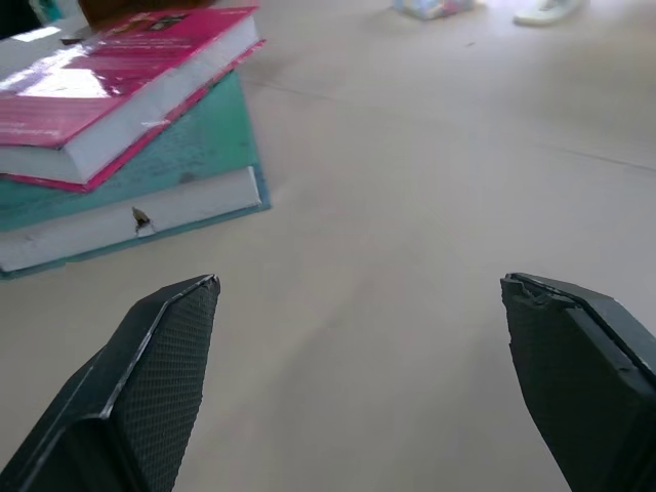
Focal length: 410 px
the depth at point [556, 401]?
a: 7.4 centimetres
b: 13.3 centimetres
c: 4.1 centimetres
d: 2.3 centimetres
a
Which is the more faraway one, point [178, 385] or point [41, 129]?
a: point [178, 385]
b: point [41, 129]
b
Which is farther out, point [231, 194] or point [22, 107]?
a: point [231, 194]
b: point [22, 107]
b
